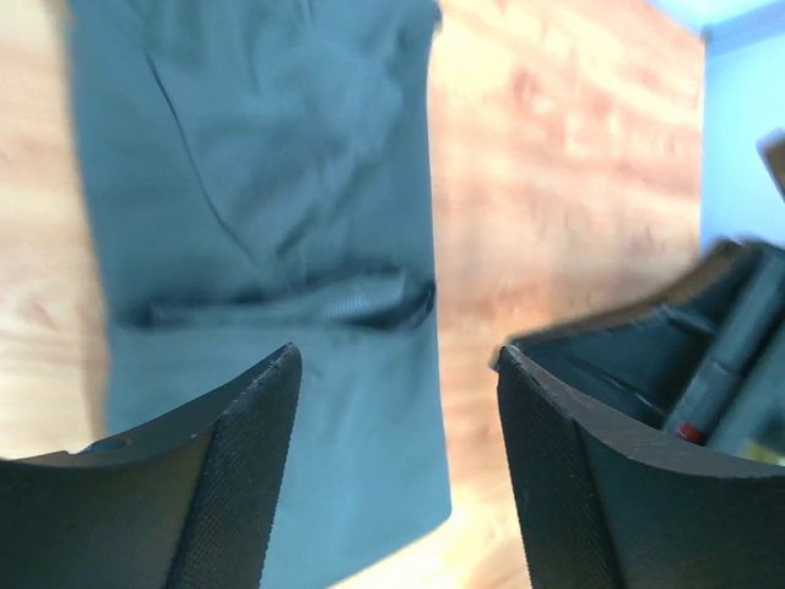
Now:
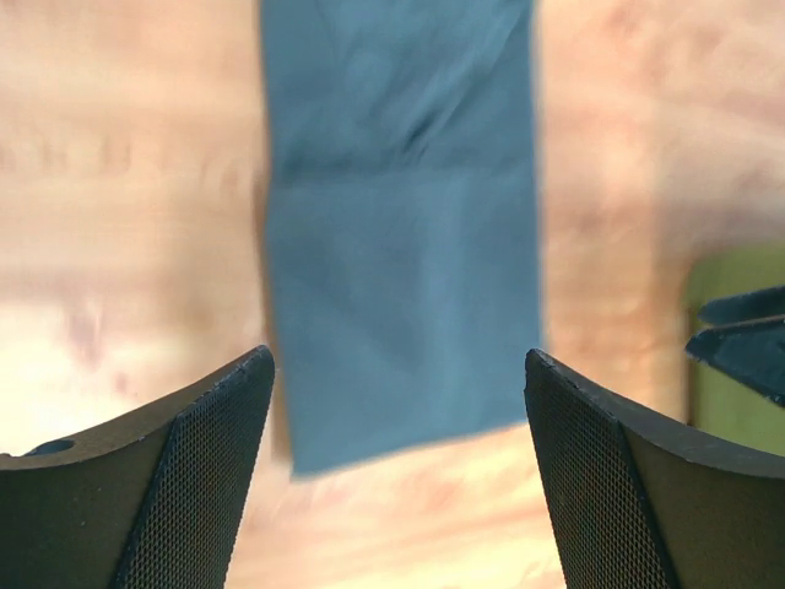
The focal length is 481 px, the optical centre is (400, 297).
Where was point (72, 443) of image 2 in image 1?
on the gripper
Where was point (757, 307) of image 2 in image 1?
hidden
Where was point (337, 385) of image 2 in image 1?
hidden
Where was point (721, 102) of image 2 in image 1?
[615, 166]
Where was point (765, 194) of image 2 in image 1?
[655, 252]
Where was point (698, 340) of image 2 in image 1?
moved
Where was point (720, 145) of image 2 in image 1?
[614, 209]
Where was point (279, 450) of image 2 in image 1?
out of view
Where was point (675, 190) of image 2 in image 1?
[572, 259]
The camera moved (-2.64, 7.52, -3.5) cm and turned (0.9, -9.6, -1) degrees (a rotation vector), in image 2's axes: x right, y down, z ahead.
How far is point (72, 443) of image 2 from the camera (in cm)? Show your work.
Same point in image 1: it moves with the camera, so can't triangulate
Estimated depth ≈ 7.8 cm
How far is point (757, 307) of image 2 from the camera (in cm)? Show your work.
Same point in image 1: hidden, so can't triangulate
Estimated depth ≈ 27.9 cm
